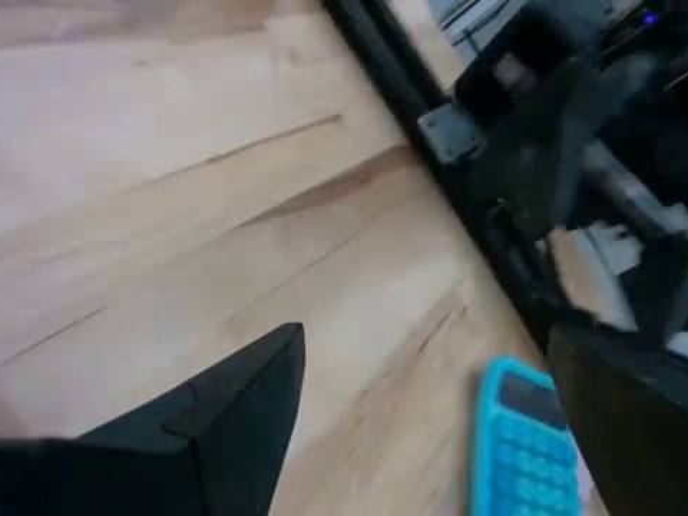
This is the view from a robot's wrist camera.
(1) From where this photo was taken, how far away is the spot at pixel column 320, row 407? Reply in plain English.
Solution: About 30 cm from the camera.
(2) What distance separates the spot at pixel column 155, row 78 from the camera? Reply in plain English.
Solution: The camera is 31 cm from the spot at pixel column 155, row 78.
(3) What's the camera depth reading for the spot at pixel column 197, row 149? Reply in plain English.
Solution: 31 cm, roughly.
